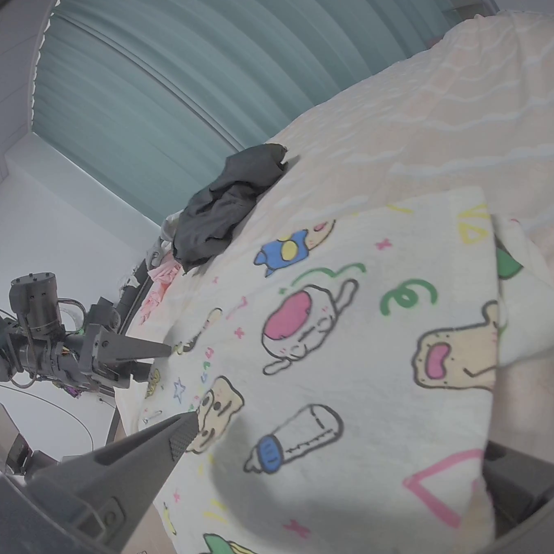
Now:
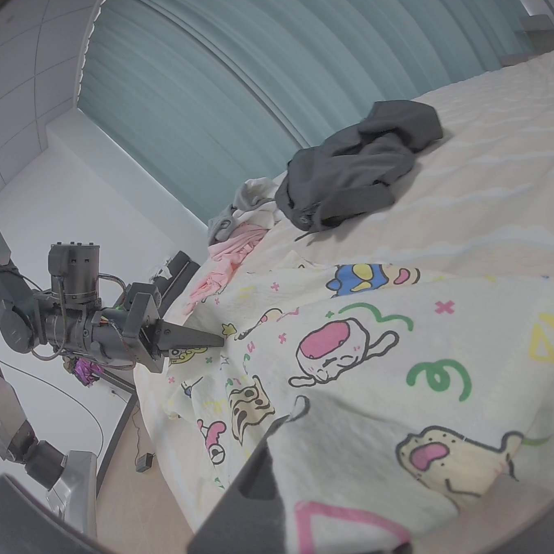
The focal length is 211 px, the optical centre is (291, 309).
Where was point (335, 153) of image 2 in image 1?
[196, 212]
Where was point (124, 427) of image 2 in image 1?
[115, 430]
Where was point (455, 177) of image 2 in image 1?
[258, 223]
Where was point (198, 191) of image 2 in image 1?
[154, 199]
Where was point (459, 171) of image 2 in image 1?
[263, 217]
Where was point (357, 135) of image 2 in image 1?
[210, 193]
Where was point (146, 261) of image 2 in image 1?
[113, 272]
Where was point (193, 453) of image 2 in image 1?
[134, 409]
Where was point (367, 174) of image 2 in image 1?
[203, 234]
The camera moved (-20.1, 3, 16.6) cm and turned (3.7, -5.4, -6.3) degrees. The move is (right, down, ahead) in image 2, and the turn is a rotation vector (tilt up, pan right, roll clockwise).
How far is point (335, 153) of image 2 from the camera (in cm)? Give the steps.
Same point in image 1: (196, 212)
Lens distortion: too large to triangulate
Estimated depth ≈ 26.5 cm
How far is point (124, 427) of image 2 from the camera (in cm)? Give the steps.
Same point in image 1: (115, 430)
Lens distortion: too large to triangulate
Estimated depth ≈ 176.5 cm
